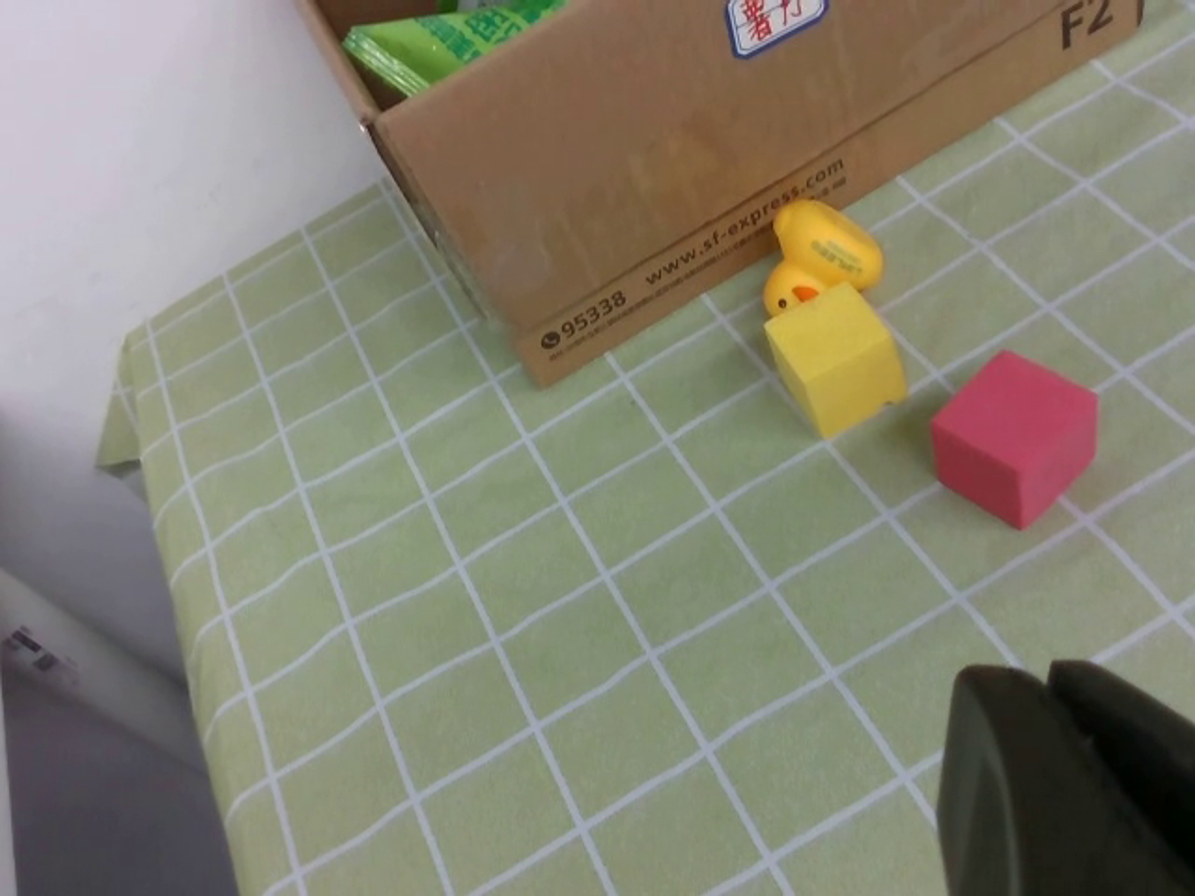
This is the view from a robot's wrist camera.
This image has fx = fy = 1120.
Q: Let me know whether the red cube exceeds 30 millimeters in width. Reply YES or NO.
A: YES.
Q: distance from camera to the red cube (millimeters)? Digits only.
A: 373
